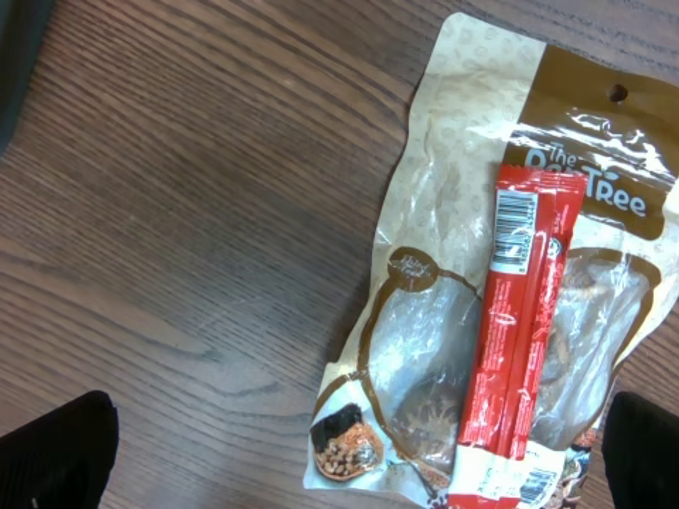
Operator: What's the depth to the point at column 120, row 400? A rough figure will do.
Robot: 26 centimetres
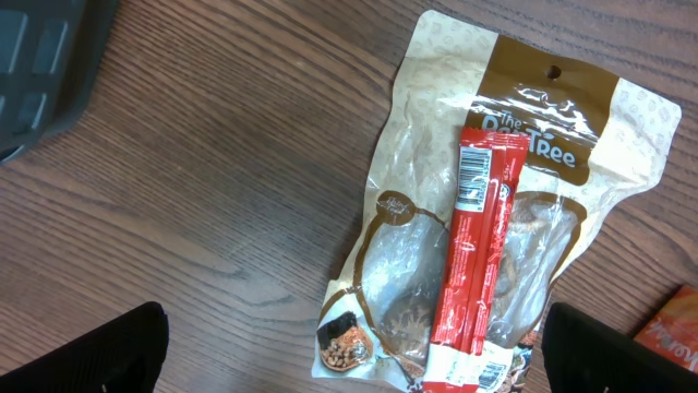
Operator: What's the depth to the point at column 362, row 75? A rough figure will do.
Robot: 20 centimetres
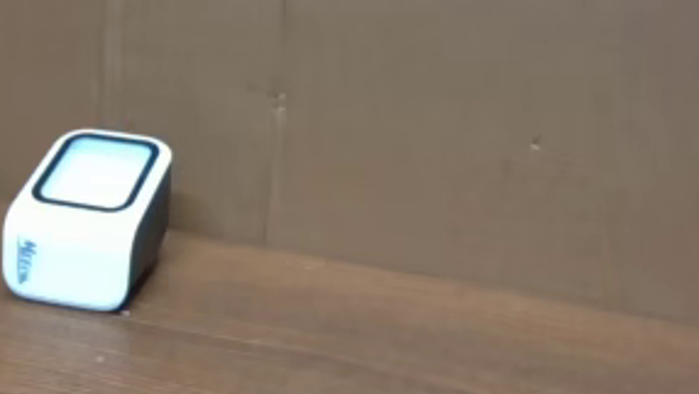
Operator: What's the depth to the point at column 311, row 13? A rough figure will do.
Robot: 59 centimetres
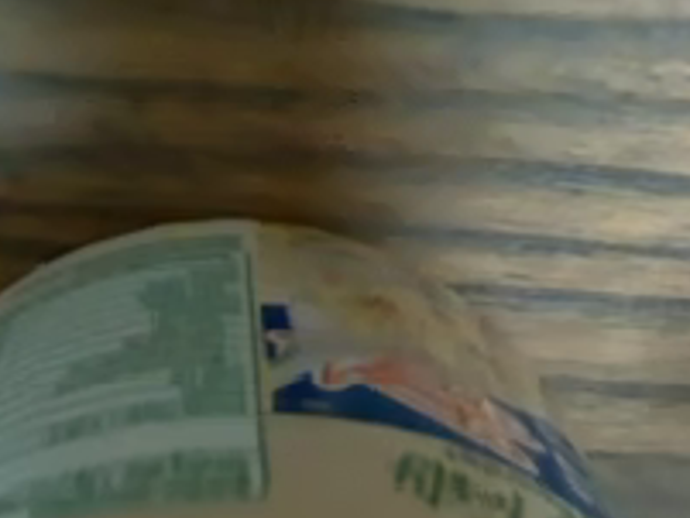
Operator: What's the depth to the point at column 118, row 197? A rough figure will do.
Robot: 10 centimetres
